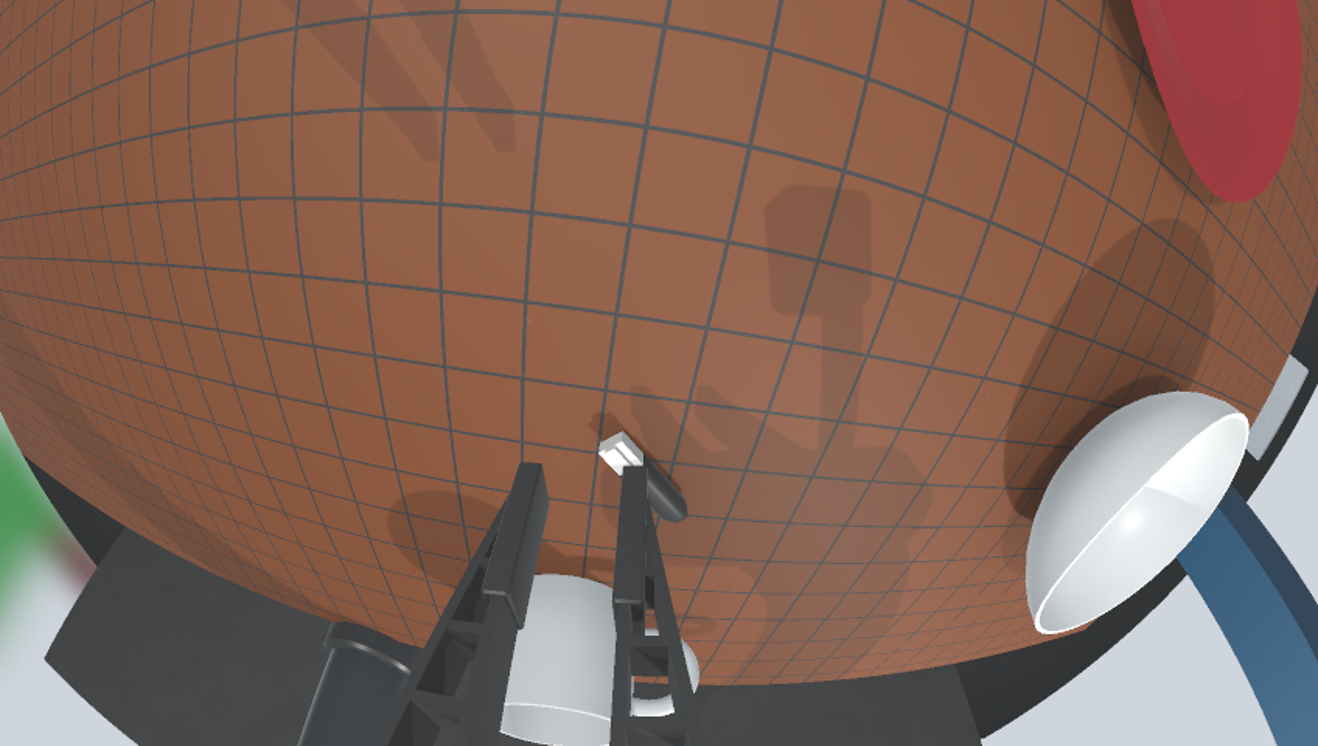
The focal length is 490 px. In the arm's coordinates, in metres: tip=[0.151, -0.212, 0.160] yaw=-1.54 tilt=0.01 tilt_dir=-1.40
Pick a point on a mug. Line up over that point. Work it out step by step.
Mug: pixel (571, 667)
Going straight down, the gripper lands at: (608, 338)
Error right in the image ≈ -0.024 m
Error up in the image ≈ -0.148 m
Image right, in the arm's axes = (cos(yaw), sin(yaw)) = (cos(-1.54), sin(-1.54)) = (0.031, -1.000)
Image up, in the arm's axes = (-sin(yaw), cos(yaw)) = (1.000, 0.031)
Move = error right * image right + error up * image up = -0.024 * (0.031, -1.000) + (-0.148) * (1.000, 0.031) = (-0.149, 0.019) m
New position = tip + move = (0.151, -0.212) + (-0.149, 0.019) = (0.002, -0.193) m
Distance to move = sqrt((-0.149)^2 + 0.019^2) = 0.150 m
Lined up to begin with (within 0.02 m)? 0.150 >= 0.02, so no
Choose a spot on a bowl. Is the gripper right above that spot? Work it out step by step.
Bowl: pixel (1147, 518)
Going straight down, the gripper lands at: (608, 338)
Error right in the image ≈ 0.364 m
Error up in the image ≈ -0.112 m
Image right, in the arm's axes = (cos(yaw), sin(yaw)) = (cos(-1.54), sin(-1.54)) = (0.031, -1.000)
Image up, in the arm's axes = (-sin(yaw), cos(yaw)) = (1.000, 0.031)
Move = error right * image right + error up * image up = 0.364 * (0.031, -1.000) + (-0.112) * (1.000, 0.031) = (-0.101, -0.367) m
New position = tip + move = (0.151, -0.212) + (-0.101, -0.367) = (0.050, -0.579) m
Distance to move = sqrt((-0.101)^2 + (-0.367)^2) = 0.381 m
Lined up (within 0.02 m)? 0.381 >= 0.02, so no
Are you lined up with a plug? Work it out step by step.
Plug: pixel (659, 484)
Going straight down, the gripper lands at: (608, 338)
Error right in the image ≈ 0.019 m
Error up in the image ≈ -0.063 m
Image right, in the arm's axes = (cos(yaw), sin(yaw)) = (cos(-1.54), sin(-1.54)) = (0.031, -1.000)
Image up, in the arm's axes = (-sin(yaw), cos(yaw)) = (1.000, 0.031)
Move = error right * image right + error up * image up = 0.019 * (0.031, -1.000) + (-0.063) * (1.000, 0.031) = (-0.062, -0.021) m
New position = tip + move = (0.151, -0.212) + (-0.062, -0.021) = (0.089, -0.233) m
Distance to move = sqrt((-0.062)^2 + (-0.021)^2) = 0.065 m
Lined up (within 0.02 m)? 0.065 >= 0.02, so no
